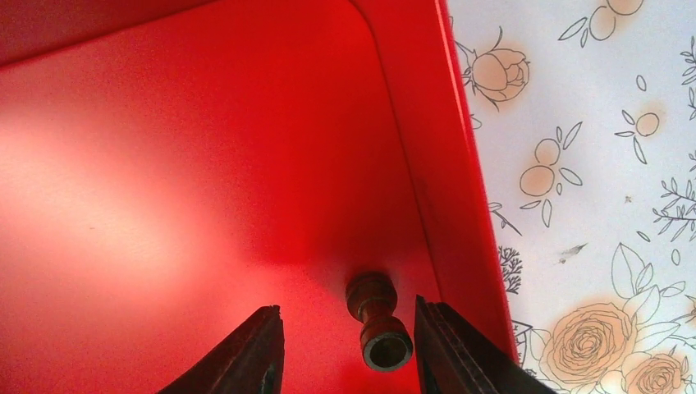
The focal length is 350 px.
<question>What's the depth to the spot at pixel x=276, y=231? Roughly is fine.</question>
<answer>roughly 11 cm</answer>
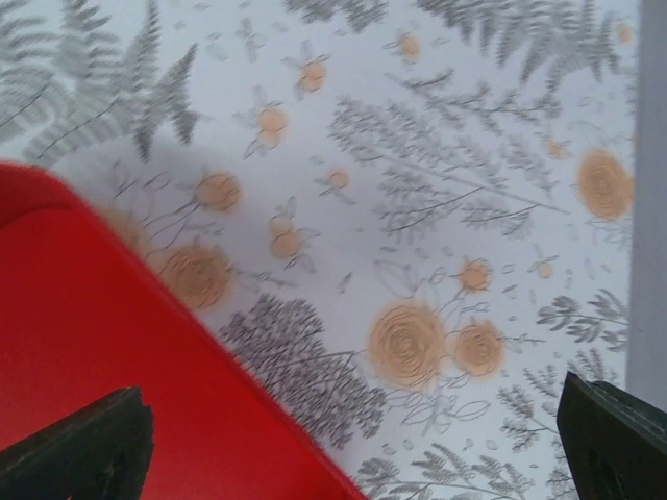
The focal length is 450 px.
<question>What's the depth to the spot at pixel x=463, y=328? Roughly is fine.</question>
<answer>roughly 23 cm</answer>
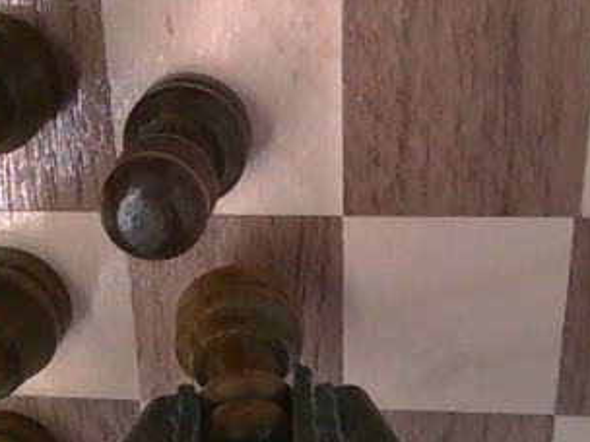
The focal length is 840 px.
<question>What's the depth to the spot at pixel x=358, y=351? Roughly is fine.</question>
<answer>roughly 12 cm</answer>
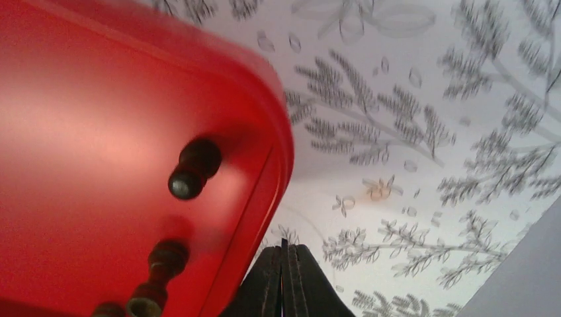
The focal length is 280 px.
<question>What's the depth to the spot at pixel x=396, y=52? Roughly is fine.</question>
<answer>roughly 10 cm</answer>
